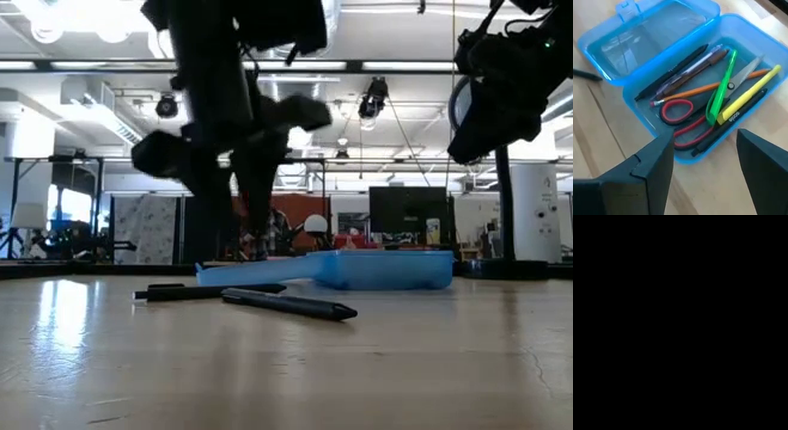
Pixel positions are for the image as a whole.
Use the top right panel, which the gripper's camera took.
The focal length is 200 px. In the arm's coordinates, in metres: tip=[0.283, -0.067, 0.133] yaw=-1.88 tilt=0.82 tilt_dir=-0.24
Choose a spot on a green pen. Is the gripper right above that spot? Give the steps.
Green pen: pixel (721, 89)
Spot straight below the gripper: (708, 175)
Error right in the picture ≈ 0.022 m
Error up in the picture ≈ 0.107 m
Picture right, in the arm's axes = (cos(yaw), sin(yaw)) = (cos(-1.88), sin(-1.88)) = (-0.304, -0.953)
Picture up, in the arm's axes = (-sin(yaw), cos(yaw)) = (0.953, -0.304)
Move = error right · picture right + error up · picture up = 0.022 · (-0.304, -0.953) + 0.107 · (0.953, -0.304) = (0.095, -0.053) m
Target = tip + move = (0.283, -0.067) + (0.095, -0.053) = (0.378, -0.120) m
Length of the move = √(0.095² + (-0.053)²) = 0.109 m
Lined up (within 0.02 m)? 0.109 ≥ 0.02, so no
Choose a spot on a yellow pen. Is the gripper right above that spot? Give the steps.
Yellow pen: pixel (748, 94)
Spot straight below the gripper: (708, 175)
Error right in the picture ≈ 0.057 m
Error up in the picture ≈ 0.100 m
Picture right, in the arm's axes = (cos(yaw), sin(yaw)) = (cos(-1.88), sin(-1.88)) = (-0.304, -0.953)
Picture up, in the arm's axes = (-sin(yaw), cos(yaw)) = (0.953, -0.304)
Move = error right · picture right + error up · picture up = 0.057 · (-0.304, -0.953) + 0.100 · (0.953, -0.304) = (0.078, -0.085) m
Target = tip + move = (0.283, -0.067) + (0.078, -0.085) = (0.361, -0.152) m
Length of the move = √(0.078² + (-0.085)²) = 0.115 m
Lined up (within 0.02 m)? 0.115 ≥ 0.02, so no
